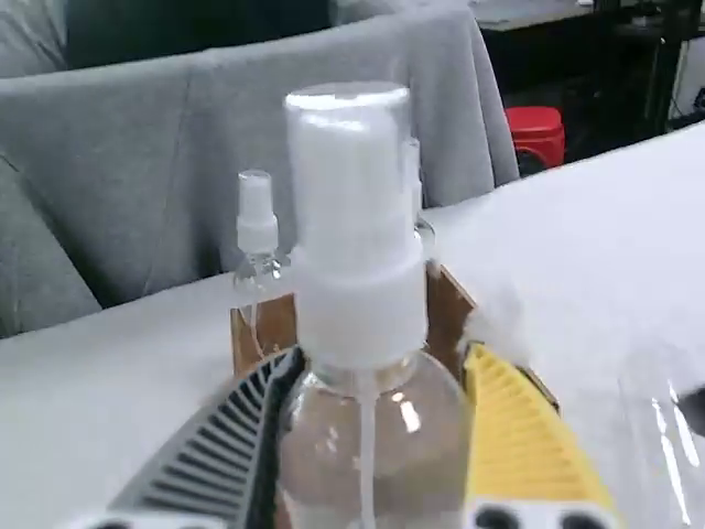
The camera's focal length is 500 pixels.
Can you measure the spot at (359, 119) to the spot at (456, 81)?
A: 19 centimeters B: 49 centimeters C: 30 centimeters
B
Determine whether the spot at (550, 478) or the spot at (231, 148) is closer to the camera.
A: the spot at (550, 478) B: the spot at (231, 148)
A
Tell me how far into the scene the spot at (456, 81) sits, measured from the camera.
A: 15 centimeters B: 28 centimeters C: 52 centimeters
C
